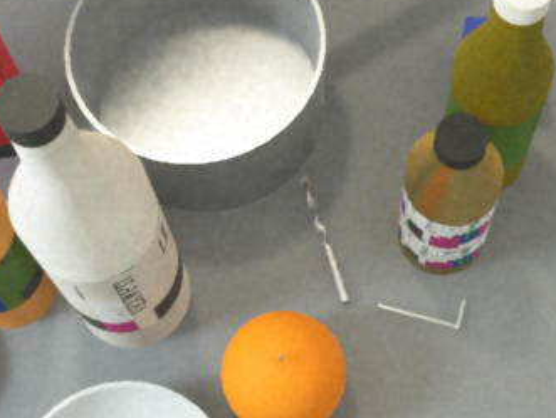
Depth check: which is nearer the camera, the bottle at pixel (x=449, y=195) or the pot at pixel (x=227, y=46)? Answer in JSON. -> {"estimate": "bottle"}
From this vantage point, how far off is pixel (x=116, y=83)? [centimetres] Answer in JSON. -> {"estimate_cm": 88.0}
distance from the pot at pixel (x=227, y=46) to the bottle at pixel (x=449, y=195)? [centimetres] Answer in JSON. -> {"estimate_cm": 25.5}
Can you measure pixel (x=9, y=232) to pixel (x=116, y=83)? [centimetres] Answer in JSON. -> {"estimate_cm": 20.0}
Work out how far pixel (x=380, y=309) is from pixel (x=152, y=73). [centimetres] Answer in JSON. -> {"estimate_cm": 24.1}
